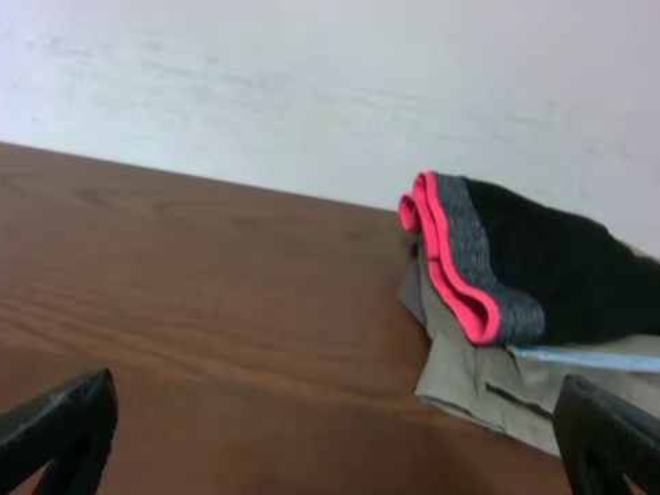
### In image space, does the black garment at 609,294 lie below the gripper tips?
No

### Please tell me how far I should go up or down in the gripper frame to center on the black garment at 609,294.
122 millimetres down

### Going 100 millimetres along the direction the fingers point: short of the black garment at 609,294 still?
Yes

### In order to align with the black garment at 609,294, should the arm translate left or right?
Right

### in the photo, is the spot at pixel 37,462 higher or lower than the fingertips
Lower

